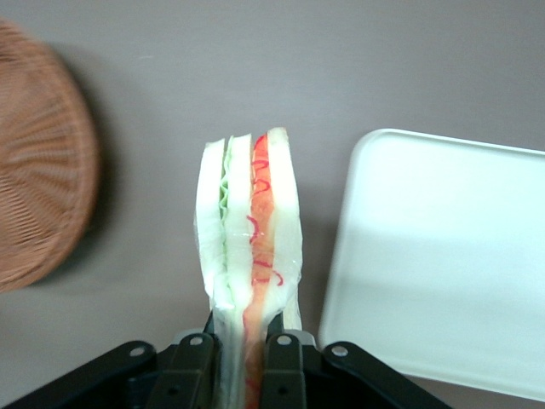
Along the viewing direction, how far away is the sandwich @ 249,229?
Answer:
146 mm
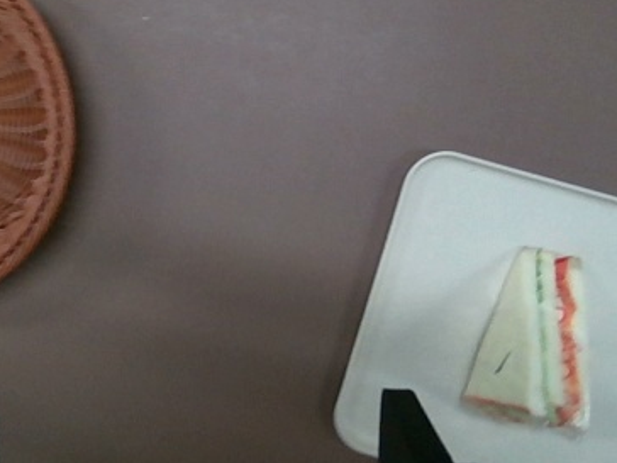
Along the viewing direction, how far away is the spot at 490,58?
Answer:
540 mm
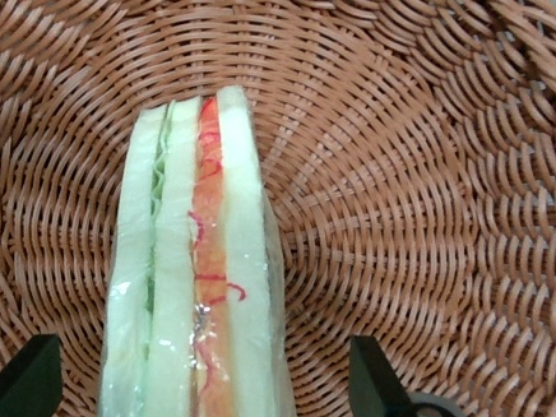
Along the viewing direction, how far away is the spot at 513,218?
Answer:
210 mm
